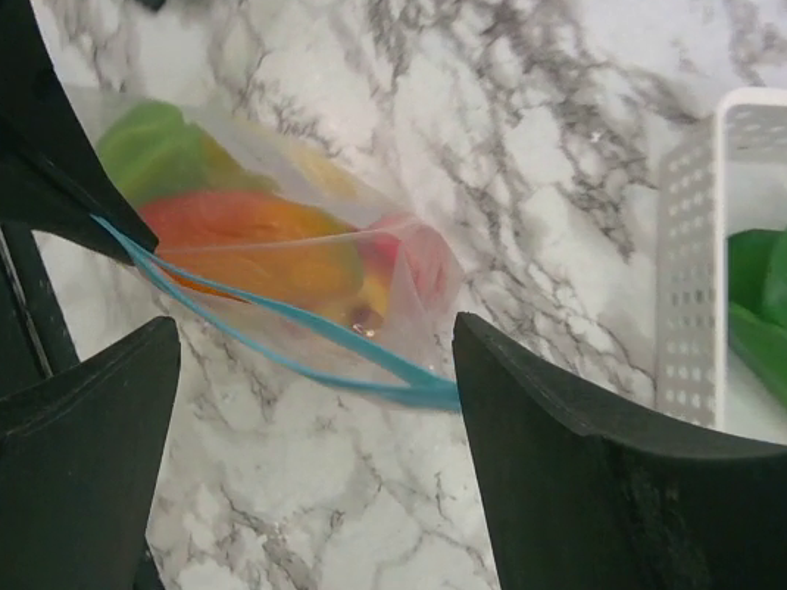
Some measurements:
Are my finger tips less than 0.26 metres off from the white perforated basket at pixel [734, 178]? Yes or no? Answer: No
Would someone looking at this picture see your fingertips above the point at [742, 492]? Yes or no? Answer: Yes
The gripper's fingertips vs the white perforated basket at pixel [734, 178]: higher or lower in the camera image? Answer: Lower
